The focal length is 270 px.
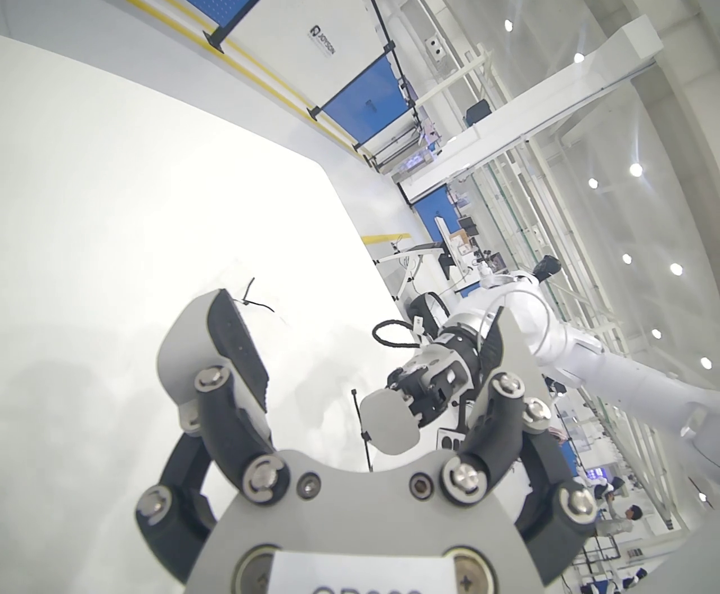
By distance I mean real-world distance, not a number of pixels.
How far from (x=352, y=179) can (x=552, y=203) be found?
4.146 m

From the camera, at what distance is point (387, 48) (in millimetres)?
2604

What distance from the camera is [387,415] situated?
9.49 inches

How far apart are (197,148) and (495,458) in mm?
468

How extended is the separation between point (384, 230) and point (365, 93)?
161.3 cm

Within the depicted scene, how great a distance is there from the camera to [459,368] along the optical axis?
271 mm

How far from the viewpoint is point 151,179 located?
0.916ft

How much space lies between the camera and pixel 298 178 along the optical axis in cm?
60.5

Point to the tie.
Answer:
[256,301]

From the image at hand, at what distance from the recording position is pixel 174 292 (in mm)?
250

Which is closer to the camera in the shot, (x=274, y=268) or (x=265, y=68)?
(x=274, y=268)

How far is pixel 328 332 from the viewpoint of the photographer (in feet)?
1.451

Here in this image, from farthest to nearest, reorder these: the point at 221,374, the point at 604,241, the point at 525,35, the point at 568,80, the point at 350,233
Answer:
the point at 604,241, the point at 525,35, the point at 568,80, the point at 350,233, the point at 221,374

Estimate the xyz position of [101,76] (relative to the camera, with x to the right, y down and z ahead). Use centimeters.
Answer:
(-29.7, -24.6, 26.7)

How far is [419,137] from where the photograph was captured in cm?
460.8

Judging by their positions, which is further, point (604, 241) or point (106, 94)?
point (604, 241)

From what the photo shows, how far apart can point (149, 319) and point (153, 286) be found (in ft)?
0.107

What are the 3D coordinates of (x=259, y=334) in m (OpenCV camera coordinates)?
(-0.128, 0.045, 0.318)
